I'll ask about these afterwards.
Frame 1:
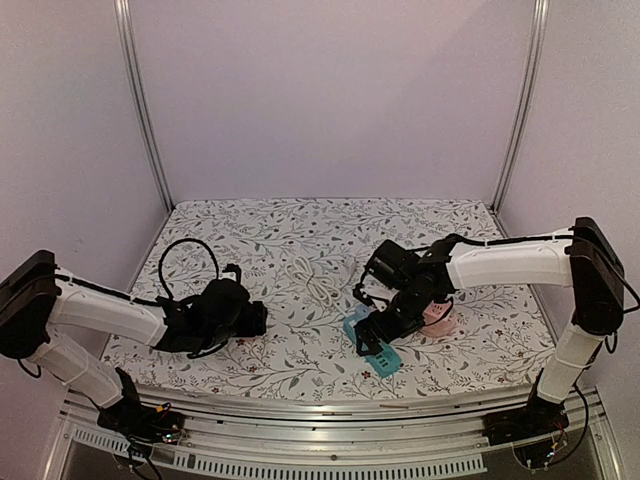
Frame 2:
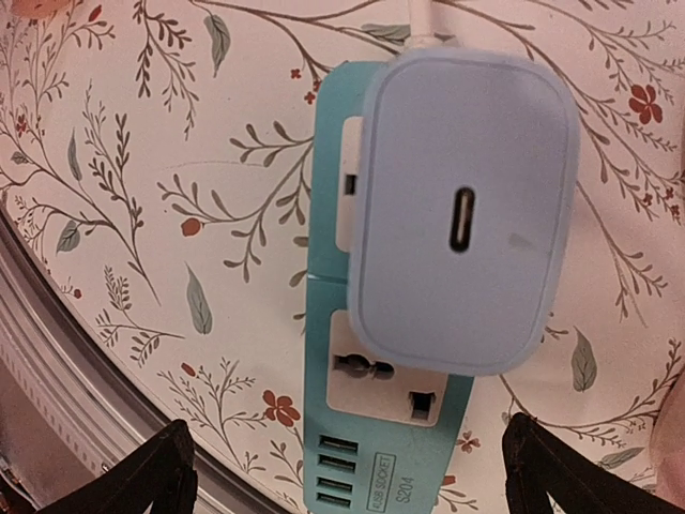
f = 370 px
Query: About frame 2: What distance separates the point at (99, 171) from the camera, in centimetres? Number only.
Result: 14.8
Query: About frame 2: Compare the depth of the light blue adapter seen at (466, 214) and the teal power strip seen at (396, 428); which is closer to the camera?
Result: light blue adapter
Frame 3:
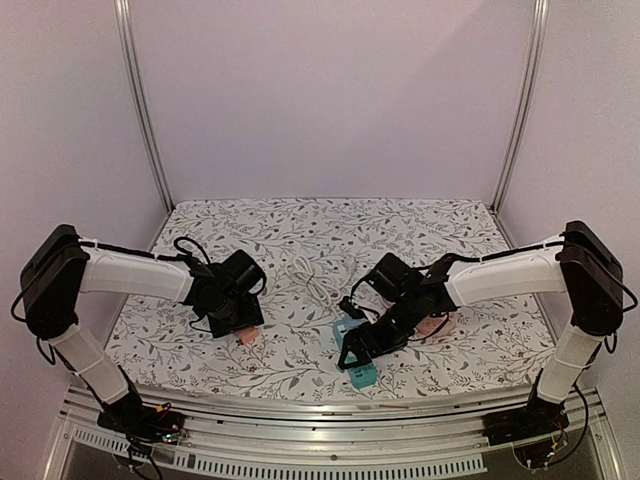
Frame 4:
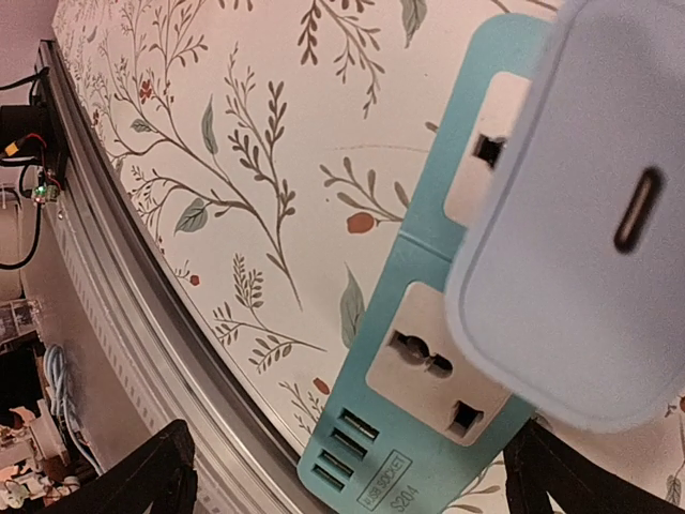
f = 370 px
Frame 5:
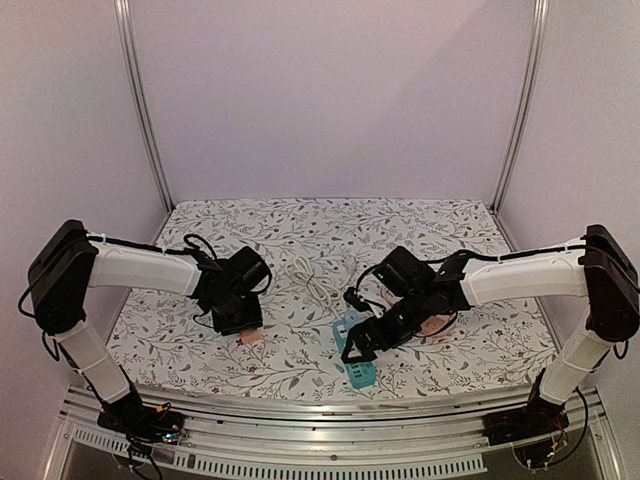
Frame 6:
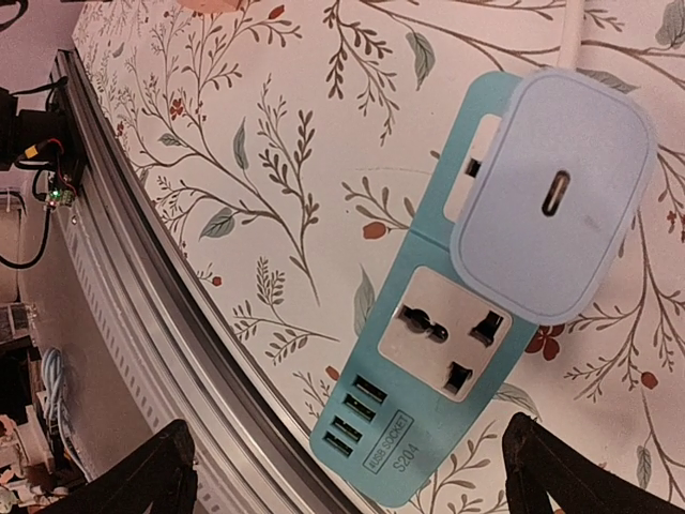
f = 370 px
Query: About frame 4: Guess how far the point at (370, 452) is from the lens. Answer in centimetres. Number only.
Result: 9.7
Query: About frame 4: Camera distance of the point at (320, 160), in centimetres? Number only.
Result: 12.6
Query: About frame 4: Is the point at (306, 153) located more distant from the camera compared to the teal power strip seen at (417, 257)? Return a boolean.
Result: true
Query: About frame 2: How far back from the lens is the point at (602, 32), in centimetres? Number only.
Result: 8.4
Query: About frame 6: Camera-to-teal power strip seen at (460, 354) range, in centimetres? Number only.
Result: 10.5
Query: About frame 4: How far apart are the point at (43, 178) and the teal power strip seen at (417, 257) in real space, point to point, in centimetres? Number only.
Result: 43.3
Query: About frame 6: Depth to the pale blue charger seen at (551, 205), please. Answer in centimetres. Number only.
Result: 5.3
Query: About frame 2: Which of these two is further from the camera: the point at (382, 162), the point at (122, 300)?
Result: point at (122, 300)
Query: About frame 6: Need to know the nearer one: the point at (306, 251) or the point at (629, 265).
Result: point at (629, 265)
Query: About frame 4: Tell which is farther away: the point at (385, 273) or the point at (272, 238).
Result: point at (272, 238)
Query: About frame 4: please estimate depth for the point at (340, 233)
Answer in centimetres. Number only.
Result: 12.7
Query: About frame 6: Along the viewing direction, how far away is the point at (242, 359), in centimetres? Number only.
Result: 20.5
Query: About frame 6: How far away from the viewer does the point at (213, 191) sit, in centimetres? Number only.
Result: 19.9
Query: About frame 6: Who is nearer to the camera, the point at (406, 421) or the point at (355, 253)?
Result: point at (406, 421)
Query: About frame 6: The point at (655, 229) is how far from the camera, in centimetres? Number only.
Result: 9.4
